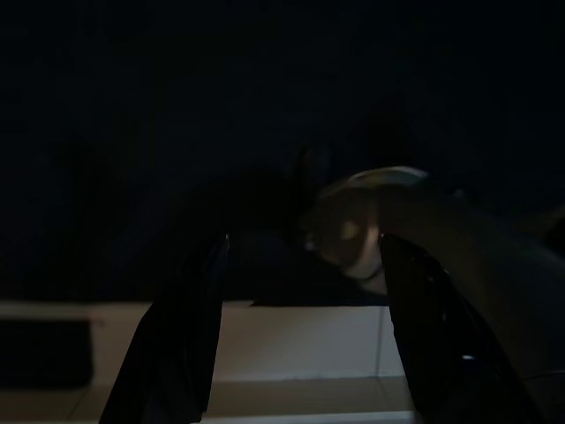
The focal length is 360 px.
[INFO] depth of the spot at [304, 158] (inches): 22.7
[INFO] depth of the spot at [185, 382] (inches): 2.9
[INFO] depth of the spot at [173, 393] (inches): 2.7
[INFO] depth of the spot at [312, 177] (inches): 22.3
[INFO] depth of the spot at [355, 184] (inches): 10.0
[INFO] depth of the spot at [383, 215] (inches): 8.3
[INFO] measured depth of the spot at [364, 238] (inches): 8.9
